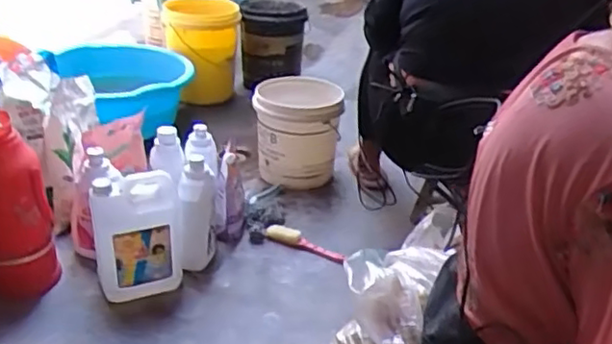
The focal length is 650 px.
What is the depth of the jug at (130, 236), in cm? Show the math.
Opposite edges: (134, 173), (134, 300)
True span ≈ 29.5 cm
Apparent span = 300 − 173 = 127 px
Depth = focal length × true span / apparent span = 650 × 29.5 / 127 = 151.0 cm
